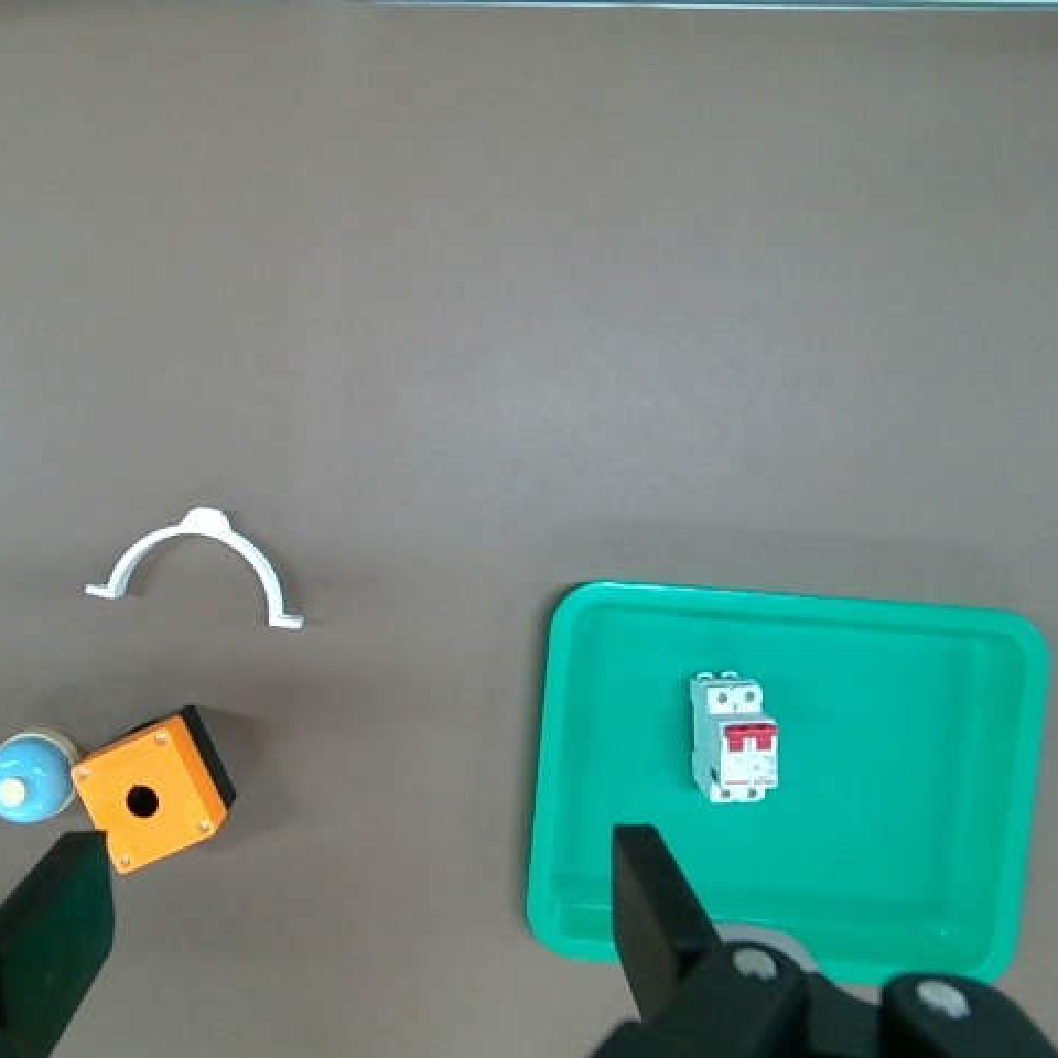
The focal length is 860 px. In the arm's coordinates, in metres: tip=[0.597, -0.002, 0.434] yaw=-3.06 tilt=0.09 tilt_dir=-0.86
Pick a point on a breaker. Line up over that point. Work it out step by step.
Breaker: pixel (732, 732)
Going straight down, the gripper lands at: (429, 590)
Error right in the image ≈ 0.190 m
Error up in the image ≈ -0.085 m
Image right, in the arm's axes = (cos(yaw), sin(yaw)) = (cos(-3.06), sin(-3.06)) = (-0.997, -0.082)
Image up, in the arm's axes = (-sin(yaw), cos(yaw)) = (0.082, -0.997)
Move = error right × image right + error up × image up = 0.190 × (-0.997, -0.082) + (-0.085) × (0.082, -0.997) = (-0.196, 0.069) m
Target = tip + move = (0.597, -0.002) + (-0.196, 0.069) = (0.401, 0.067) m
Distance to move = √((-0.196)² + 0.069²) = 0.208 m
Already lined up (within 0.02 m)? 0.208 ≥ 0.02, so no
